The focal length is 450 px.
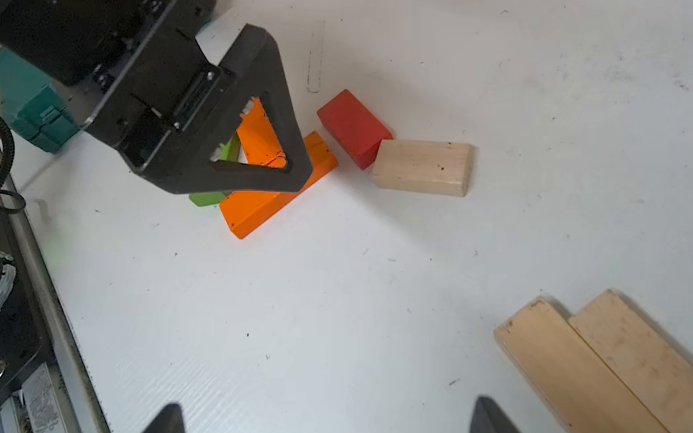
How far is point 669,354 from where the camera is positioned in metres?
0.202

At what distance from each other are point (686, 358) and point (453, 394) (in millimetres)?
101

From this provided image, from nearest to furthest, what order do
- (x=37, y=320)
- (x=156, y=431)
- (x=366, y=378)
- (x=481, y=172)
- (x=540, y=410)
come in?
(x=156, y=431) < (x=540, y=410) < (x=366, y=378) < (x=481, y=172) < (x=37, y=320)

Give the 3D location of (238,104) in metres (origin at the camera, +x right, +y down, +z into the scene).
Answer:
(-0.049, -0.048, 0.195)

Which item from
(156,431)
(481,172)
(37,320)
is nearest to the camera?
(156,431)

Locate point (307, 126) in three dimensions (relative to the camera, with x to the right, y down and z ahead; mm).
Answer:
(-32, -69, 352)

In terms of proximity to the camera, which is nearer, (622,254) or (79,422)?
(622,254)

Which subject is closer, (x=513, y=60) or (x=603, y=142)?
(x=603, y=142)

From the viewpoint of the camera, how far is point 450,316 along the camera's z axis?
25.1 cm

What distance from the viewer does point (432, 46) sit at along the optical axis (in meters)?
0.351

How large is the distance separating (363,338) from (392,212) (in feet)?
0.251

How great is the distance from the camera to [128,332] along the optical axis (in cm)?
31.3

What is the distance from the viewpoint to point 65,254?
37.4 centimetres

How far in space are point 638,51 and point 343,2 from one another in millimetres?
245

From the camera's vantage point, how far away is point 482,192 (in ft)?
0.914

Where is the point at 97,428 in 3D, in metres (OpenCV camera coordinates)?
(-0.160, 0.125, 0.285)

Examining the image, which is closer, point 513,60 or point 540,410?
point 540,410

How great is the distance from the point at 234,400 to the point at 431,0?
326 mm

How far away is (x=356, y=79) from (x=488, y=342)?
0.701ft

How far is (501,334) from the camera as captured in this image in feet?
0.740

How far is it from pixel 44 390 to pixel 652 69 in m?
0.449

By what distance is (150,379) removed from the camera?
11.45 inches

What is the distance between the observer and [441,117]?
31.5cm
